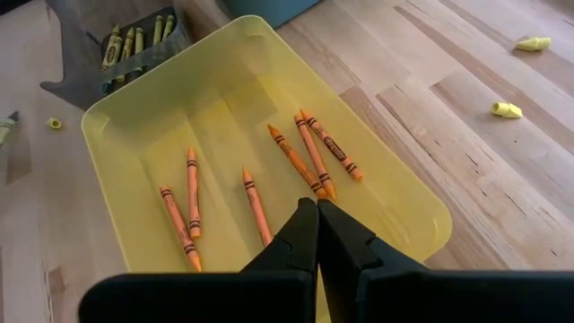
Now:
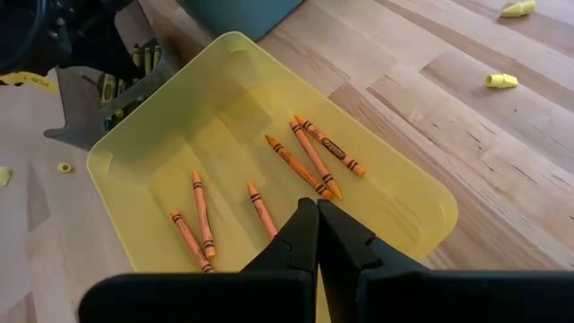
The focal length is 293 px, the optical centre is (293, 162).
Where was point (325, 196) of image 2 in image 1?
[320, 195]
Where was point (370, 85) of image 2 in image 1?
[380, 93]
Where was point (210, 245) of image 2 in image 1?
[196, 225]
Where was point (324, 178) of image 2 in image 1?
[321, 176]
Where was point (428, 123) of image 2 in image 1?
[430, 139]
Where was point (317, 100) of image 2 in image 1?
[327, 97]
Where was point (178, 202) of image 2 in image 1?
[169, 177]
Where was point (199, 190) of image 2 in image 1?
[193, 169]
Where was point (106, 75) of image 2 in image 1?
[111, 37]
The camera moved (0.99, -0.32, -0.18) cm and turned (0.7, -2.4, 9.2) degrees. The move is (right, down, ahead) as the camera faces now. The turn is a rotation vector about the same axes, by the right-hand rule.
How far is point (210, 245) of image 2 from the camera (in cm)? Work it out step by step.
In image 1: (196, 225)
Lens distortion: small
Without the rotation = (196, 225) rotated by (-0.7, 2.4, -9.2) degrees = (221, 242)
Shift in x = 221 - 210 = 11 px
Pixels from centre = 221 - 293 = -72 px
Depth = (focal length * move right - pixels from centre * move ahead) / shift = (293 * 0.99 - (-72) * (-0.18)) / 11 = (290.07 - 12.96) / 11 = 277.11 / 11 = 25.2 cm
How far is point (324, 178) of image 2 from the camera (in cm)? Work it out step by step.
In image 1: (321, 176)
Lens distortion: small
Without the rotation = (321, 176) rotated by (-0.7, 2.4, -9.2) degrees = (336, 174)
Shift in x = 336 - 324 = 12 px
Pixels from centre = 336 - 293 = 43 px
Depth = (focal length * move right - pixels from centre * move ahead) / shift = (293 * 0.99 - 43 * (-0.18)) / 12 = (290.07 - (-7.74)) / 12 = 297.81 / 12 = 24.8 cm
